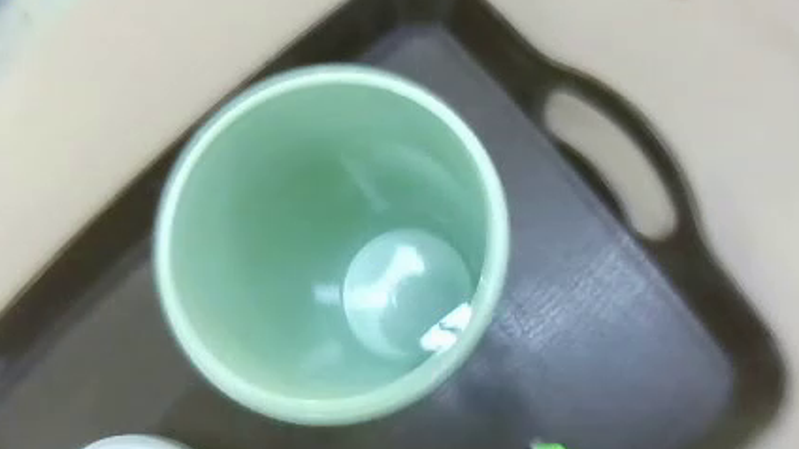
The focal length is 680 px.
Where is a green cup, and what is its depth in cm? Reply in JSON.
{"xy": [308, 242], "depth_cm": 26.5}
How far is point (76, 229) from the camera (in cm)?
35.8
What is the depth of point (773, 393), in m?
0.273
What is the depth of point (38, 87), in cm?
37.7
